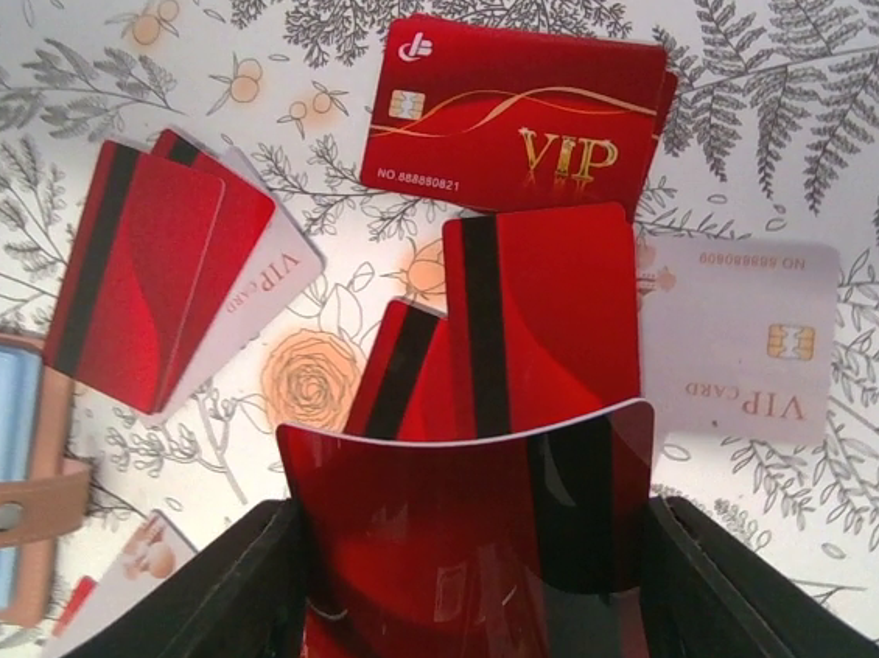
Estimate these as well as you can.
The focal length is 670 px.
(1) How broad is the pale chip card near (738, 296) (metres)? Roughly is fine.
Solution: 0.05 m
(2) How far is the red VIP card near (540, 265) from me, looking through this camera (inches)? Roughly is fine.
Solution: 8 in
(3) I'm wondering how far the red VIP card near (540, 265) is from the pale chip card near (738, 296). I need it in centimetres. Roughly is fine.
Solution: 6 cm
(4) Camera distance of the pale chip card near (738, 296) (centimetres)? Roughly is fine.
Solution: 18 cm
